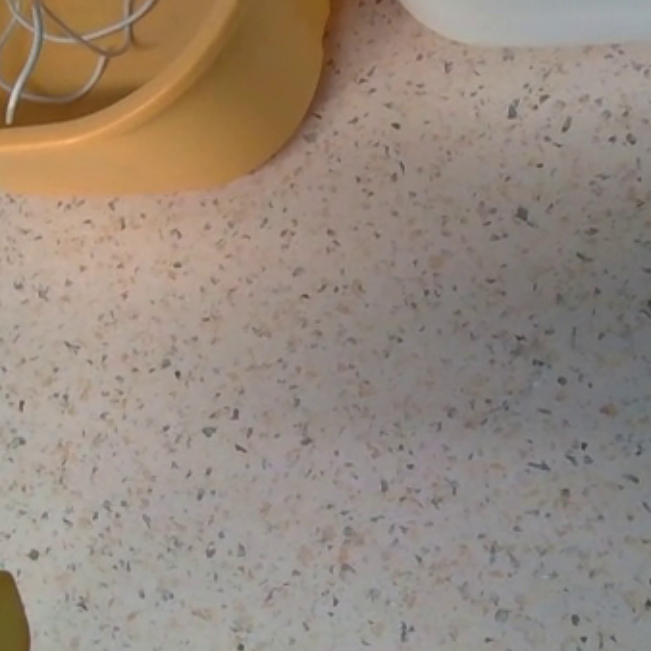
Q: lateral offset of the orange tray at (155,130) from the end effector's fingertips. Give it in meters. 0.058 meters left, roughly.
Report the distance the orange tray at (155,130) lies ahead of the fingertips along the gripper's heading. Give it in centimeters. Approx. 11.6 centimeters.
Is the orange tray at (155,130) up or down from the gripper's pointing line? The gripper should go up.
